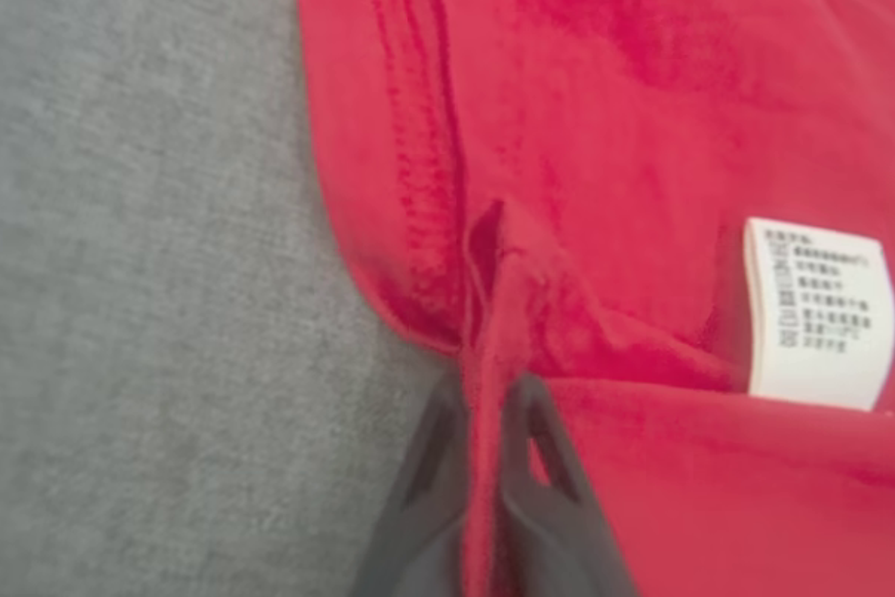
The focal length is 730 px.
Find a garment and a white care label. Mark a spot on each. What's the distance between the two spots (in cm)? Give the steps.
Garment: at (711, 58), depth ≈ 13.4 cm
White care label: at (823, 302), depth ≈ 12.4 cm
Offset across the image ≈ 4.9 cm
Depth offset = 13.4 - 12.4 = 1.0 cm
Straight-line distance = sqrt(offset across the image^2 + depth offset^2) = sqrt(4.9^2 + 1.0^2) = 5.0 cm
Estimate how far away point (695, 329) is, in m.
0.122
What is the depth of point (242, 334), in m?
0.092
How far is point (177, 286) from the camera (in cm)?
9.0
